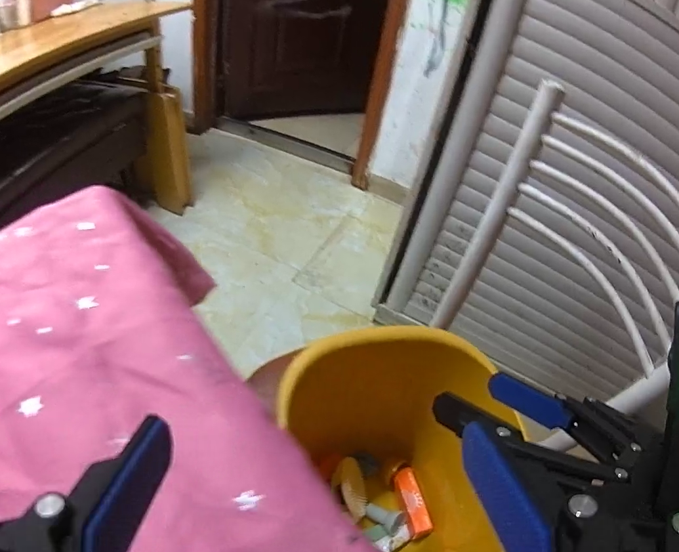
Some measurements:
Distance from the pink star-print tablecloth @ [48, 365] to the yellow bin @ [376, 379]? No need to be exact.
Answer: 30 cm
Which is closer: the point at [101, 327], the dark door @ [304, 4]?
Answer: the point at [101, 327]
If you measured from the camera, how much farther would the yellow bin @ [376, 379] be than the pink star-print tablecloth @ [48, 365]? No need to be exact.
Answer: 23 cm
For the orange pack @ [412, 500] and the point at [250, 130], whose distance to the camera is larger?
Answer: the point at [250, 130]
